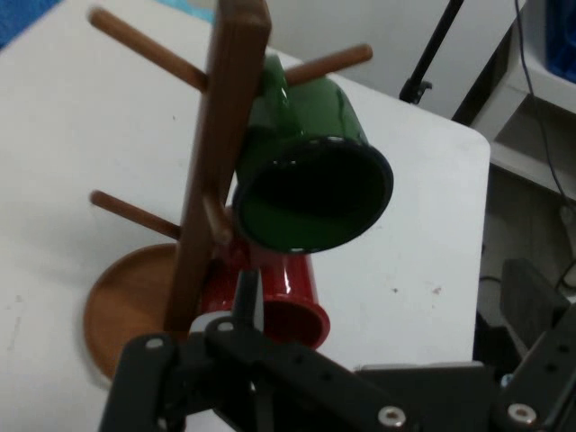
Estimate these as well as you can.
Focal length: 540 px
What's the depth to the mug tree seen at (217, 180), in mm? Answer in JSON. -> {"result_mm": 313}
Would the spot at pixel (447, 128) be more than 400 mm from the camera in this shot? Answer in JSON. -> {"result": true}
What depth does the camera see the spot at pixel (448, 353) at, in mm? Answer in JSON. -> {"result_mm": 511}
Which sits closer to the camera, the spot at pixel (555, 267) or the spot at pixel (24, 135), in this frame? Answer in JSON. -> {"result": "spot at pixel (24, 135)"}
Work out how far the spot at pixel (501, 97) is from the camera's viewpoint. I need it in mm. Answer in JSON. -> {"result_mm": 1142}
